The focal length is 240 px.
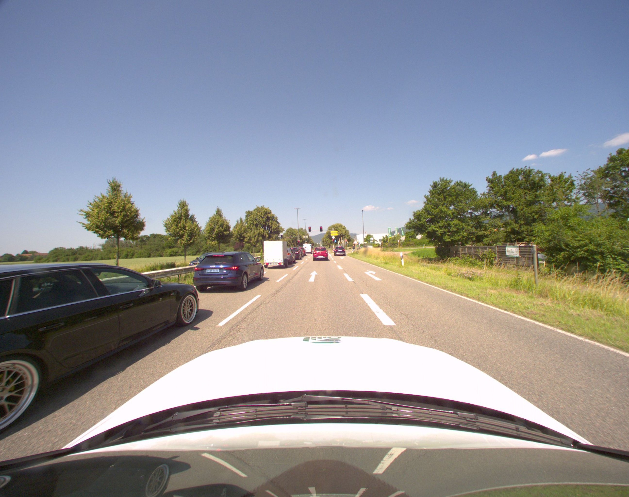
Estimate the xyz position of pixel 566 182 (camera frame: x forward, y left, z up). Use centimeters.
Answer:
(2628, -2768, 712)

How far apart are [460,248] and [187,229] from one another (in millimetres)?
35888

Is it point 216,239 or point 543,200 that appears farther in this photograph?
point 216,239

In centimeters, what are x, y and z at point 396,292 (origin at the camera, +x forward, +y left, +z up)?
(776, -256, -148)

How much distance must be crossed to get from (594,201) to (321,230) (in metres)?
48.6

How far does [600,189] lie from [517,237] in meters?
9.84

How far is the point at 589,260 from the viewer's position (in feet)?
39.6

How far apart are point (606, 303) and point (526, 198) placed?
26.2 meters

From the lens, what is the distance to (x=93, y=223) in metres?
21.8

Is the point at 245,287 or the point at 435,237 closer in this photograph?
the point at 245,287

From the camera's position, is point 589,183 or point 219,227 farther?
point 219,227

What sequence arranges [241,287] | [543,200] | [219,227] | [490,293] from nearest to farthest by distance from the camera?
[490,293]
[241,287]
[543,200]
[219,227]

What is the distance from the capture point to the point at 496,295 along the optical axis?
6799 millimetres

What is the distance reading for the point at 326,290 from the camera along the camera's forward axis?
832cm

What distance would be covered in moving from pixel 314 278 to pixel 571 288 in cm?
885

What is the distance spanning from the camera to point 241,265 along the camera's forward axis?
28.6 feet

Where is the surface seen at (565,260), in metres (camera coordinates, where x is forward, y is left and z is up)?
(13.37, -13.98, -0.75)

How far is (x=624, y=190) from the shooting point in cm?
2585

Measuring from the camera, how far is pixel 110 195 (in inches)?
950

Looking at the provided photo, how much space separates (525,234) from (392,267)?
60.1 ft

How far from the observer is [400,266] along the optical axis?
52.6 feet

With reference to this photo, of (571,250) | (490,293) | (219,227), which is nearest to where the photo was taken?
(490,293)

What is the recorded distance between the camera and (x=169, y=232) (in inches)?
1396
